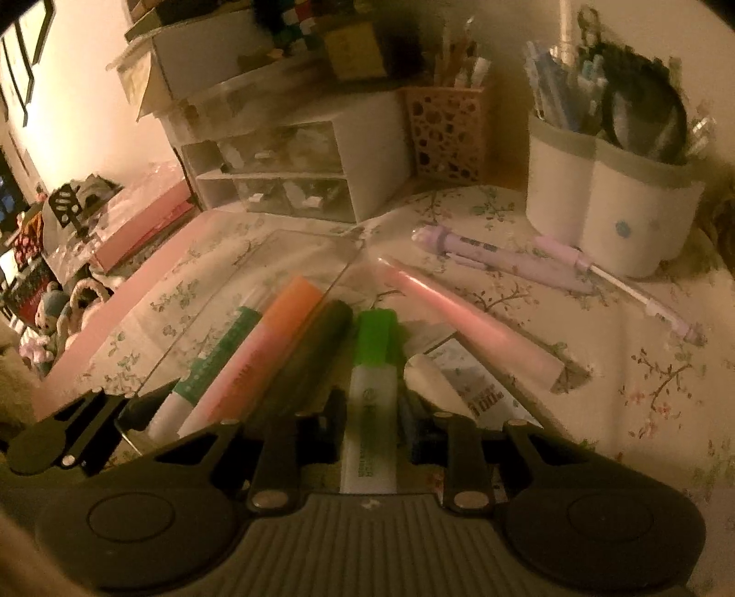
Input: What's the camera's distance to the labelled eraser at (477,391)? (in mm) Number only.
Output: 163
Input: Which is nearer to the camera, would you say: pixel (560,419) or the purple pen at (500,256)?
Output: pixel (560,419)
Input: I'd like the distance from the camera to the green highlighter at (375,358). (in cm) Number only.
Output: 17.7
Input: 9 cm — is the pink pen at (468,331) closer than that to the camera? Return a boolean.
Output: False
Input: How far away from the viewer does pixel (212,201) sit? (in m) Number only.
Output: 0.377
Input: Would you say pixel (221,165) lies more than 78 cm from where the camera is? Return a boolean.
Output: False
